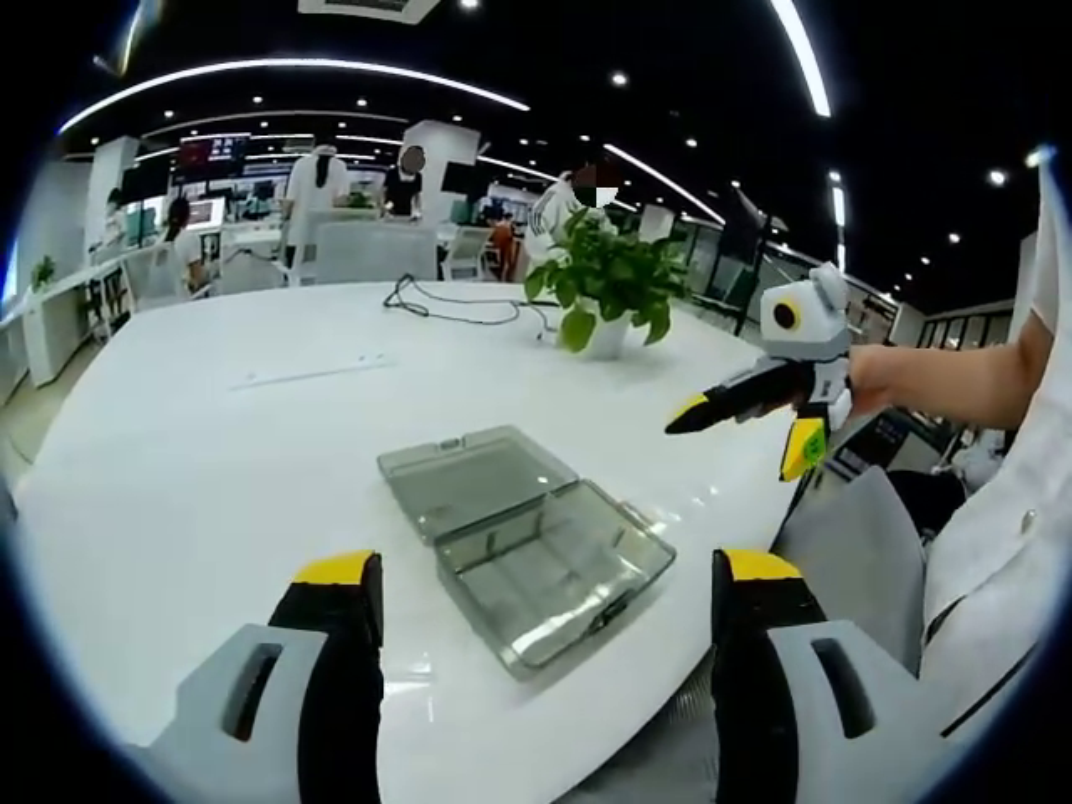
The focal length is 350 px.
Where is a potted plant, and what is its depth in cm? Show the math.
Location: (615, 283)
Edge pixels: (539, 266), (670, 314)
Size in the image = √((670 - 539)² + (314 - 266)²) = 140 px
Real size ≈ 29.2 cm
Depth = focal length · real size / size in the image = 350 · 29.2 / 140 = 73.0 cm
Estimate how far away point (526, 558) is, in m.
0.283
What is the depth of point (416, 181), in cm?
324.7
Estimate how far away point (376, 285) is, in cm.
97.2
